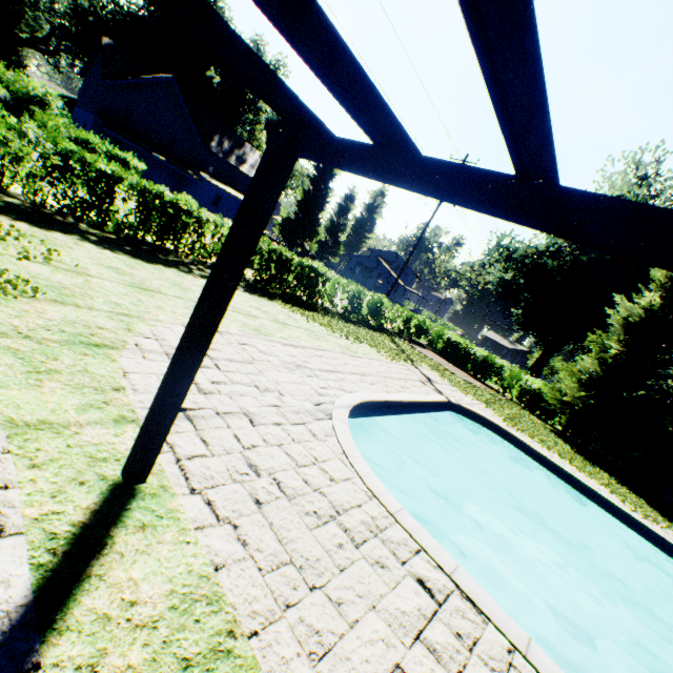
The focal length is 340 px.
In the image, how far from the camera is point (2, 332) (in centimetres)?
369

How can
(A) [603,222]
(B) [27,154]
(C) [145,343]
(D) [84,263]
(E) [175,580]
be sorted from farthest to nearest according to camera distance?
(B) [27,154], (D) [84,263], (C) [145,343], (E) [175,580], (A) [603,222]

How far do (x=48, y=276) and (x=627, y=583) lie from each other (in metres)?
16.3

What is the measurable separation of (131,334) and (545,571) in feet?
42.7

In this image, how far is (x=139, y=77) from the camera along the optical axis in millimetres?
35906

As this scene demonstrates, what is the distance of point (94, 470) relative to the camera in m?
2.75

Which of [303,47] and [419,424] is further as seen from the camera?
[419,424]

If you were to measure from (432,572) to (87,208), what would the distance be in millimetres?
10658

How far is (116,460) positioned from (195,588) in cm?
131

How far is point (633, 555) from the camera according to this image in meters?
9.98

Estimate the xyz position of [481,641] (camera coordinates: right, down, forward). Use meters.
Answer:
(1.34, 2.83, 3.12)

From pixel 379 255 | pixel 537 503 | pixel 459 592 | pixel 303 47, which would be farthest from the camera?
pixel 379 255

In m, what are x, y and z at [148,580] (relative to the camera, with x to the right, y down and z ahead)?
(-1.24, 1.62, 2.23)

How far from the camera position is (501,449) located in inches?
490

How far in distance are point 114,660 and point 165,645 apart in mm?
263

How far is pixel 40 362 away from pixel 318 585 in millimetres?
3570

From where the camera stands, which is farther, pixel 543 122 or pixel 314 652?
pixel 314 652

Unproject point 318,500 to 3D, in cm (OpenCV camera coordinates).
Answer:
(-21, 183, 377)

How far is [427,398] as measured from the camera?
10609mm

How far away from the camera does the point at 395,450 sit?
10914mm

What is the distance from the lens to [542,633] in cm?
777

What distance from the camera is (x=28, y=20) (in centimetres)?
5916

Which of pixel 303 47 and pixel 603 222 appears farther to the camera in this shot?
pixel 303 47
